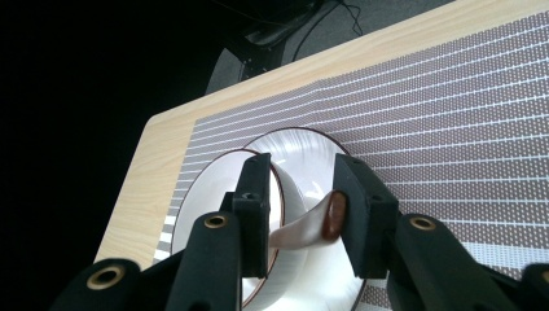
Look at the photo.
[request] Which is nearer to the camera, would you say: the surface at column 211, row 60 or the surface at column 436, row 175? Reply in plain English.
[reply] It looks like the surface at column 436, row 175 is nearer.
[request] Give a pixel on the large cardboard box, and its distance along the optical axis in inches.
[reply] I can't see the large cardboard box here.
[request] Can the camera see the white bowl right now? Yes or no?
[reply] Yes
[request] At which pixel can you see the striped placemat, and how far away, in inches?
[reply] column 453, row 117, 7.7 in
